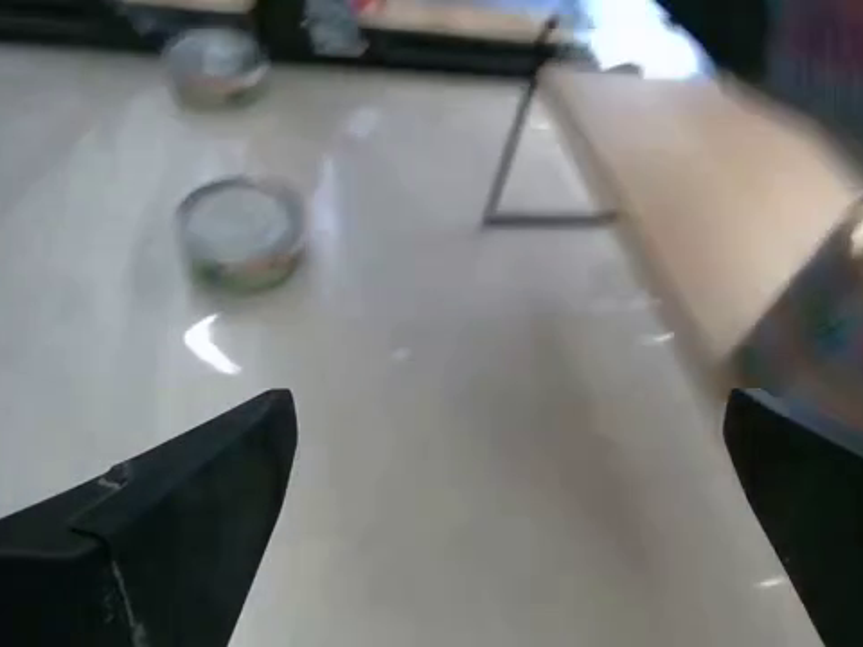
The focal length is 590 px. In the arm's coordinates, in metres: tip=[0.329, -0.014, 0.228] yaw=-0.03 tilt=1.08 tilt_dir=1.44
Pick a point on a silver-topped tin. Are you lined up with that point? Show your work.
Silver-topped tin: at (240, 229)
Spot straight below the gripper: below the image
Gap right in the image ≈ -0.136 m
Gap up in the image ≈ 0.258 m
Image right, in the arm's axes = (cos(yaw), sin(yaw)) = (cos(-0.03), sin(-0.03)) = (1.000, -0.030)
Image up, in the arm's axes = (-sin(yaw), cos(yaw)) = (0.030, 1.000)
Move = gap right × image right + gap up × image up = -0.136 × (1.000, -0.030) + 0.258 × (0.030, 1.000) = (-0.128, 0.262) m
Target = tip + move = (0.329, -0.014) + (-0.128, 0.262) = (0.201, 0.248) m
Distance to move = √((-0.128)² + 0.262²) = 0.292 m
Lined up (within 0.02 m)? 0.292 ≥ 0.02, so no
